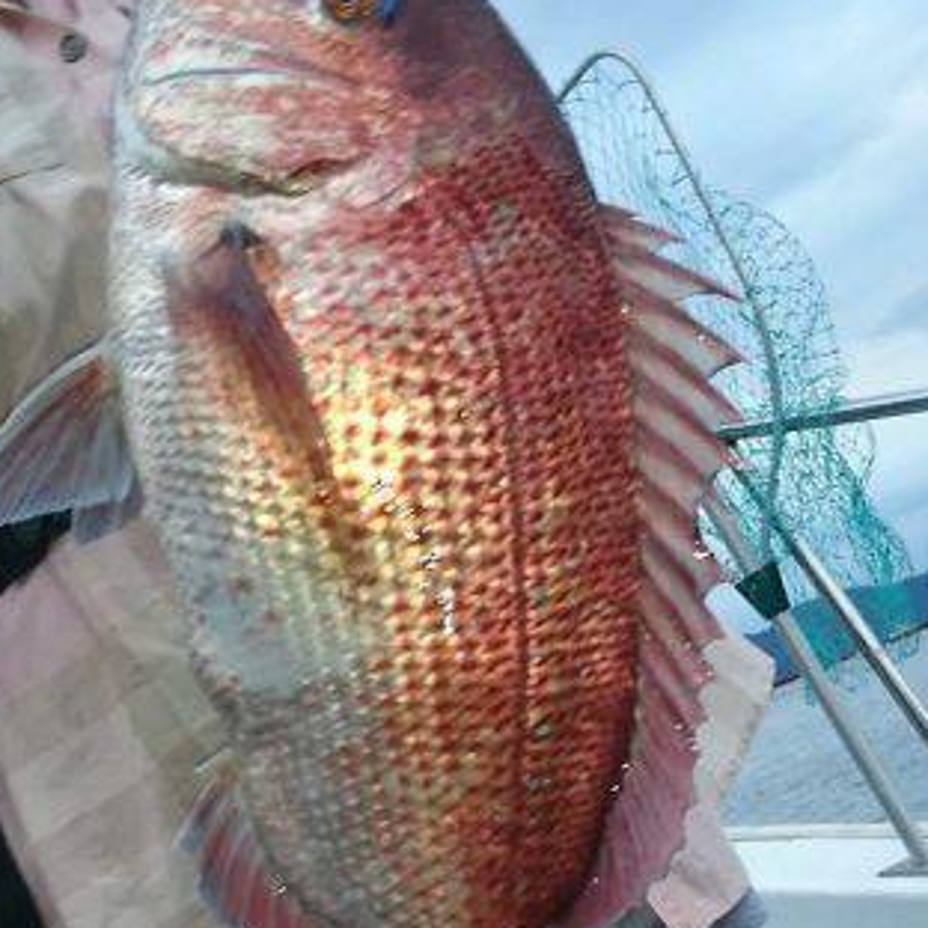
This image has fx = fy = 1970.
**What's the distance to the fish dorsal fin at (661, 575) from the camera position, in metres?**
0.822 m

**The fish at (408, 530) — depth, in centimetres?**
76.9 cm

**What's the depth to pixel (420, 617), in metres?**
0.775 m

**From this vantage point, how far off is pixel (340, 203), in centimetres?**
78.9 cm

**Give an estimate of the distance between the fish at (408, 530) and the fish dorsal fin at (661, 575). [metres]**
0.118 m

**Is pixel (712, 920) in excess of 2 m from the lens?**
no

